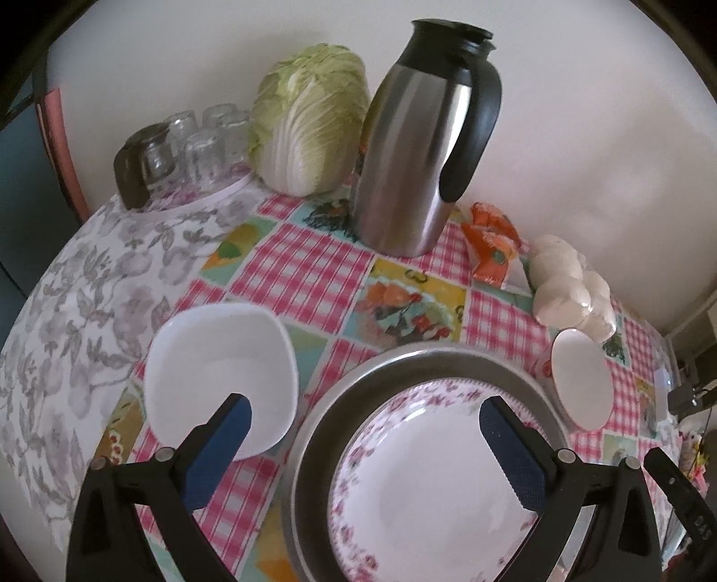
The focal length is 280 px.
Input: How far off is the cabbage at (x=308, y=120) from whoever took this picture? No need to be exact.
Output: About 230 mm.
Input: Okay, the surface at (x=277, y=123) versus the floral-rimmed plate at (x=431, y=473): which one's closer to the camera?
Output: The floral-rimmed plate at (x=431, y=473).
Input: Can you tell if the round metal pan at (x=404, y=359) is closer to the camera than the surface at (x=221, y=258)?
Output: Yes.
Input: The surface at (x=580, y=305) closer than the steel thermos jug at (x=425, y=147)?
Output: No.
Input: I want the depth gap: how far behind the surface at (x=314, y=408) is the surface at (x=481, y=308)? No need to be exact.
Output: About 140 mm.
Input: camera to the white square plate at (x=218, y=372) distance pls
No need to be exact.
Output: About 206 mm.
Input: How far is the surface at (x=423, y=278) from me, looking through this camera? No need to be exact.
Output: About 307 mm.
